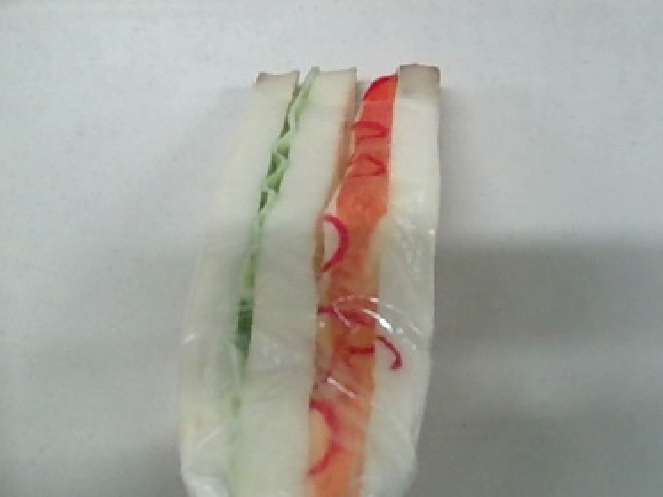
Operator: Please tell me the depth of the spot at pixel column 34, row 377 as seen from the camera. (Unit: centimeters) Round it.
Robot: roughly 22 centimeters
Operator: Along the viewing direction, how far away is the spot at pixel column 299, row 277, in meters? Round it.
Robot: roughly 0.13 meters
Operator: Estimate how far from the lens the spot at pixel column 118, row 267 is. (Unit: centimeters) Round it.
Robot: roughly 21 centimeters
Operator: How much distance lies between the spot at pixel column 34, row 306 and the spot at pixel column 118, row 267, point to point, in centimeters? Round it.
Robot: roughly 3 centimeters
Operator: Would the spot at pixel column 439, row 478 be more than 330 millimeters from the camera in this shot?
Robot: nope
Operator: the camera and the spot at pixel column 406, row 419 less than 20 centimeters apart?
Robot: yep
